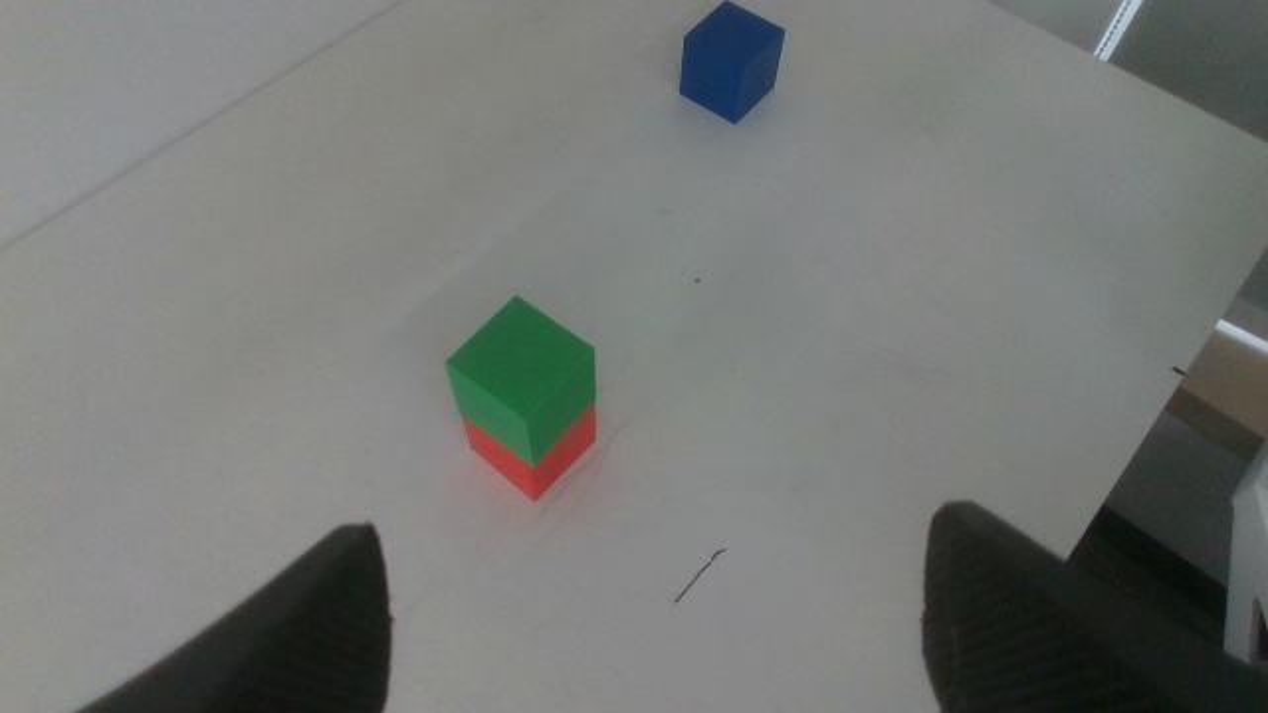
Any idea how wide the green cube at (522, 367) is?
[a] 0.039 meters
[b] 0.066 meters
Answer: [b] 0.066 meters
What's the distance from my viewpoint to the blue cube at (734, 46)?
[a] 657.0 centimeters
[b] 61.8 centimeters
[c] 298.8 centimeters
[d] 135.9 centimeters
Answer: [b] 61.8 centimeters
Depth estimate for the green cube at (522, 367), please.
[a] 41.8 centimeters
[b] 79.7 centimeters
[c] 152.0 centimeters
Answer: [a] 41.8 centimeters
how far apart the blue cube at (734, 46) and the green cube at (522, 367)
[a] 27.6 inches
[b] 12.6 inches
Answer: [b] 12.6 inches
